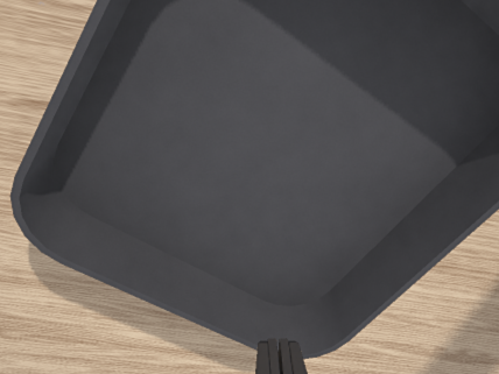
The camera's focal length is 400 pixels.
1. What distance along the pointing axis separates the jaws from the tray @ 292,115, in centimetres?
Approximately 15.5cm.
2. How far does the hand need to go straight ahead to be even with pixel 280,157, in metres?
0.154m ahead.
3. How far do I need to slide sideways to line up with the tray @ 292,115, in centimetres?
Should be 2.2cm to the right.
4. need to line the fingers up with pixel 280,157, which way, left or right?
For pixel 280,157, it's right.
